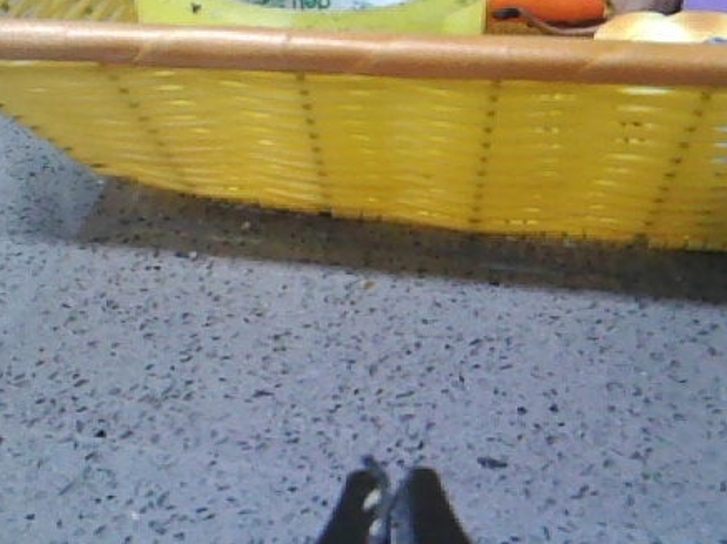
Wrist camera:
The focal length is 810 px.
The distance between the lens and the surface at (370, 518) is 0.095 metres.
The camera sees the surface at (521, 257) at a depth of 0.238 metres.
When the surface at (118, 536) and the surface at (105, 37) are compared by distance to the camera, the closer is the surface at (118, 536).
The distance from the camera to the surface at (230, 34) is 0.189 metres.
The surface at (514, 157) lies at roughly 0.206 metres from the camera.
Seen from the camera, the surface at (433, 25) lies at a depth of 0.233 metres.
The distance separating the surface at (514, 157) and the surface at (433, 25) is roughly 0.052 metres.
